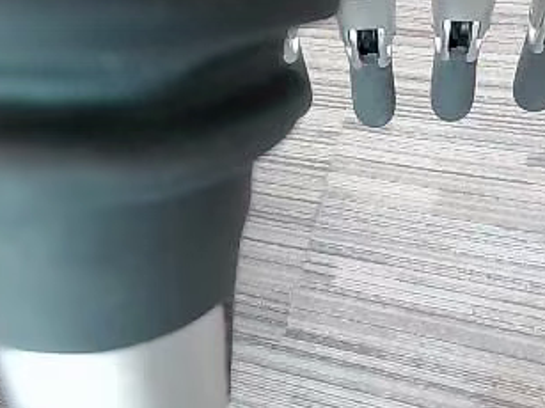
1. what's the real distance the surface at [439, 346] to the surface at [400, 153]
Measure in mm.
About 221 mm, straight-line.
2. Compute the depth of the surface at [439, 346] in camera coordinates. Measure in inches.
About 21.3 in.
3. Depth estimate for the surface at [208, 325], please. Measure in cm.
Roughly 6.6 cm from the viewpoint.
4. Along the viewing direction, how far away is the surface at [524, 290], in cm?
Depth: 52.9 cm.
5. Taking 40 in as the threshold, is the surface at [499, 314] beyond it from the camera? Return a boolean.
false
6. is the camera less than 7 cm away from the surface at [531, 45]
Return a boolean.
false
